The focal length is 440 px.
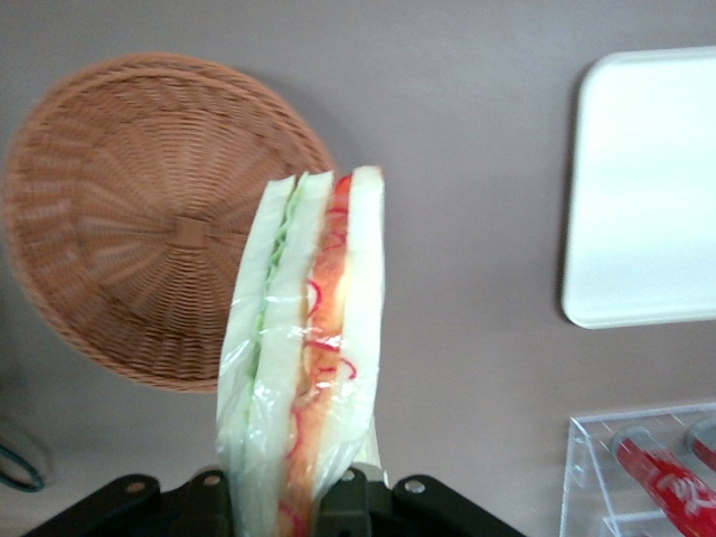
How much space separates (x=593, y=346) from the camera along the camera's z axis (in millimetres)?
481

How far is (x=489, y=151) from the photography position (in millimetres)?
409

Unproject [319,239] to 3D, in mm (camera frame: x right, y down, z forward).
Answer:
(-13, -11, 139)

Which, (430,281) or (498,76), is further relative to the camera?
(430,281)

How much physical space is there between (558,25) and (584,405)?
40.3 centimetres

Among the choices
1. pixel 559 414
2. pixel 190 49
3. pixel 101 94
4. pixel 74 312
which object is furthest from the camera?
pixel 559 414

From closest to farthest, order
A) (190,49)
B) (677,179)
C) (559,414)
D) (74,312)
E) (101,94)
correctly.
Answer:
1. (101,94)
2. (190,49)
3. (74,312)
4. (677,179)
5. (559,414)

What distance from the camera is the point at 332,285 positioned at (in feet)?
0.42

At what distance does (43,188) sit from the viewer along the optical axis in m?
0.36

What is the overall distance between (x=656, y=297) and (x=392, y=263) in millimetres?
288

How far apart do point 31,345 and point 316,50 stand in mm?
412

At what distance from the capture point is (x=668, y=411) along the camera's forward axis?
511mm

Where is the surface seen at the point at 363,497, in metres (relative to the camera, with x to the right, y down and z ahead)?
(0.000, 0.052, 0.100)

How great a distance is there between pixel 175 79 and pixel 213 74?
0.03 metres

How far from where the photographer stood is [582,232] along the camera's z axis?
43.4 centimetres

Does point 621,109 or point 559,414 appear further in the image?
point 559,414

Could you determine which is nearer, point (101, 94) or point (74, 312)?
point (101, 94)

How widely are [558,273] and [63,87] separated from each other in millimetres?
470

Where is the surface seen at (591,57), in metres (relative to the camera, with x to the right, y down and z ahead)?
(0.207, -0.194, 0.387)

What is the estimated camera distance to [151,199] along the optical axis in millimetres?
395

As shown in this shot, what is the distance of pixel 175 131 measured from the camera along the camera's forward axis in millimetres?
375

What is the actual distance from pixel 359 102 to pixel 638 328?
0.39 meters

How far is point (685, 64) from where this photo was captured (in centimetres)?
39.0
